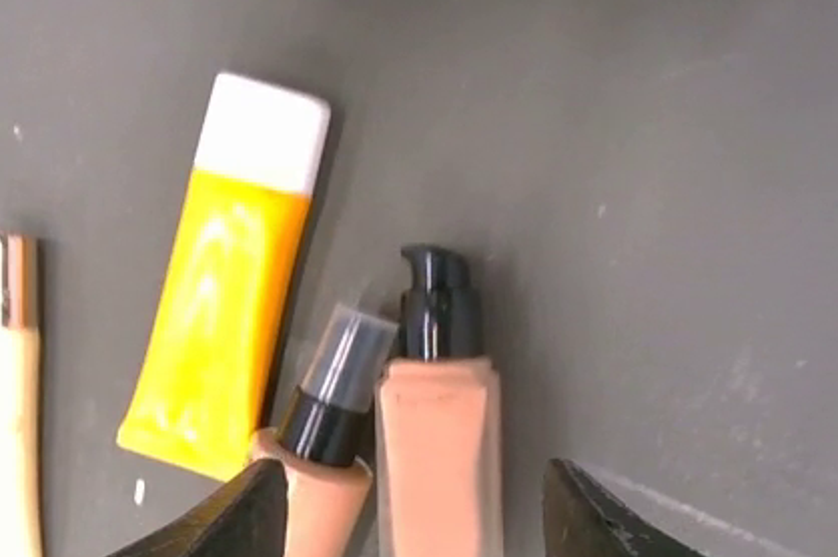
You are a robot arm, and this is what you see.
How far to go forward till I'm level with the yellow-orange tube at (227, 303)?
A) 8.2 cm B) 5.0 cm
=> A
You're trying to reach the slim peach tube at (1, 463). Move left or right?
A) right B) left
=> B
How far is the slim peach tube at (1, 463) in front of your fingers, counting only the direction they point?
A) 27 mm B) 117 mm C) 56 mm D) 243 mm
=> C
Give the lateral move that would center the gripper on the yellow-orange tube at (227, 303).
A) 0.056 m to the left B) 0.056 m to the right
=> A
